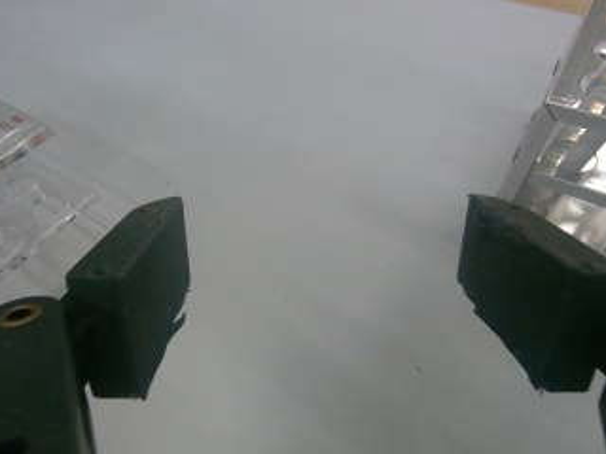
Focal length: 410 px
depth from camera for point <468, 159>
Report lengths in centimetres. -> around 22.6cm
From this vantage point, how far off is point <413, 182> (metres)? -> around 0.217m
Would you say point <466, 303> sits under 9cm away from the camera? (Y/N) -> N
